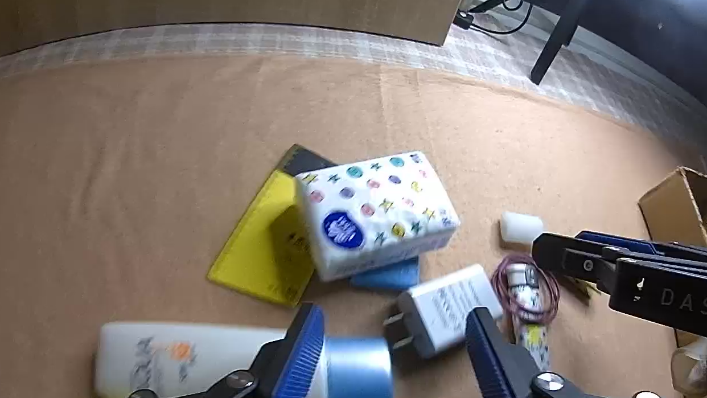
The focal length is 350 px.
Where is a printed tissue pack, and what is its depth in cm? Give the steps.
Location: (375, 213)
Edges: (307, 229), (446, 193)
Apparent size = √((446 − 307)² + (229 − 193)²) = 144 px
Physical size ≈ 7.5 cm
Depth = focal length × physical size / apparent size = 350 × 7.5 / 144 = 18.2 cm
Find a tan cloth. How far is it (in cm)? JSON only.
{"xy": [94, 192], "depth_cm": 15.9}
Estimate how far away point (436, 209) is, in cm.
18.1
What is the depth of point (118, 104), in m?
0.190
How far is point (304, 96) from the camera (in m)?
0.239
